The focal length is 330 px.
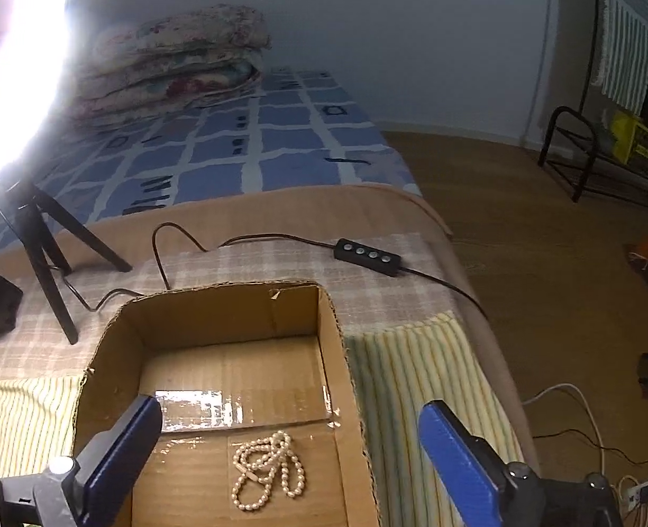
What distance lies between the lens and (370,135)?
0.651m

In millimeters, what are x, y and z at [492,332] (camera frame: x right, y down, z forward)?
(175, 65, 297)

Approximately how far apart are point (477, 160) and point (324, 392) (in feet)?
4.819

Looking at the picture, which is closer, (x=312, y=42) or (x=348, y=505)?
(x=348, y=505)

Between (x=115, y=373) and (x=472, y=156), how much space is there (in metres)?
1.588

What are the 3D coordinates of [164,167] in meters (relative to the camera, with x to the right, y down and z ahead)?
(-0.306, -0.197, 0.566)

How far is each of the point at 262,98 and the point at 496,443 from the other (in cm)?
99.4

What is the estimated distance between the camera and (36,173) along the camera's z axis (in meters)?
0.678

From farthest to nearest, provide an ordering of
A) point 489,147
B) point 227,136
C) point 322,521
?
1. point 489,147
2. point 227,136
3. point 322,521

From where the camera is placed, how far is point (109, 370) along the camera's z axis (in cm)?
19.3

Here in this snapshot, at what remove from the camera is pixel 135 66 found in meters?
0.713

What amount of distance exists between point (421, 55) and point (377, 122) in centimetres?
42.3

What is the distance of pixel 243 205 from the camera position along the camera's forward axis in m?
0.421

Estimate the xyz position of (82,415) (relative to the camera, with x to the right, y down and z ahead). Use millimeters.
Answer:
(-157, 95, 152)

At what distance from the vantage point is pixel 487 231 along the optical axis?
965 mm

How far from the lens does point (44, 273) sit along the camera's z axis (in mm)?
238

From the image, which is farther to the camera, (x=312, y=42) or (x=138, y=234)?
(x=312, y=42)

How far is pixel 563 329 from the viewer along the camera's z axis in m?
0.687

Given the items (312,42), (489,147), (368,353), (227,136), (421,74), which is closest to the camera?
(368,353)

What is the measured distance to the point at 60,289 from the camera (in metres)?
0.313

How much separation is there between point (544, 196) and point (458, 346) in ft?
4.348

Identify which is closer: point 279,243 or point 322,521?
point 322,521

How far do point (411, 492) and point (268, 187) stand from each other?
428 millimetres
